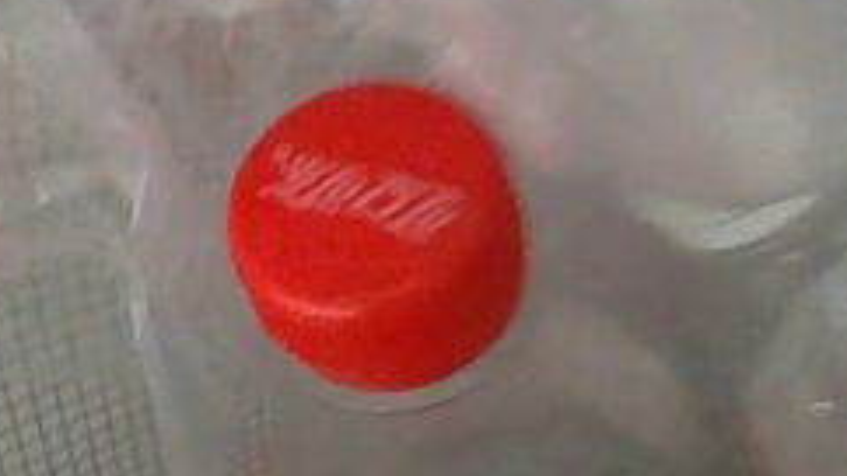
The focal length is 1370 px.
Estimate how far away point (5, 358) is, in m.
0.150
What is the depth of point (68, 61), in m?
0.131
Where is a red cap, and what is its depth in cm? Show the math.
Location: (376, 232)
Edge pixels: (329, 91), (427, 384)
Apparent size = √((427 - 329)² + (384 - 91)²) = 309 px
Actual size ≈ 3.2 cm
Distance from the camera = focal length × actual size / apparent size = 1370 × 3.2 / 309 = 14.2 cm
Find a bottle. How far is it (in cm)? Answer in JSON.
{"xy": [439, 379], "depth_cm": 14.2}
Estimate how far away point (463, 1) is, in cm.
13.1
